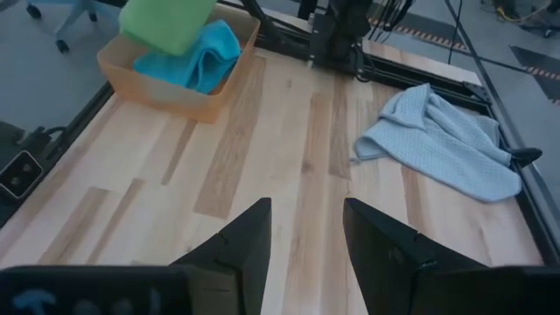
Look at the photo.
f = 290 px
If the gripper wants to line up with the green towel at x=162, y=23, which way should it move laterally? left
In this photo, is the teal blue microfiber towel at x=195, y=70 on the right or the left side of the gripper? left
To increase the distance from the green towel at x=162, y=23, which vertical direction in the image should the gripper take? down
Moving forward 6 inches, would the gripper's fingertips stop short of the green towel at x=162, y=23? Reply YES or NO. YES
